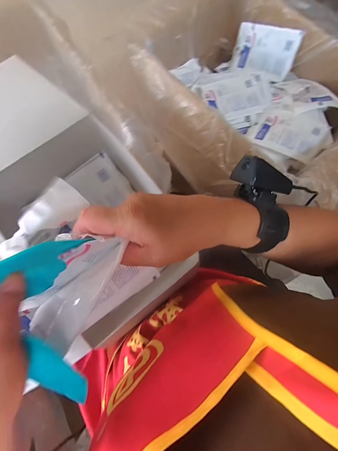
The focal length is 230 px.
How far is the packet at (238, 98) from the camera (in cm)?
69.4
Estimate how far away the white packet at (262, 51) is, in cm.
73.7
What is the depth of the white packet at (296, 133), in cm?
64.3
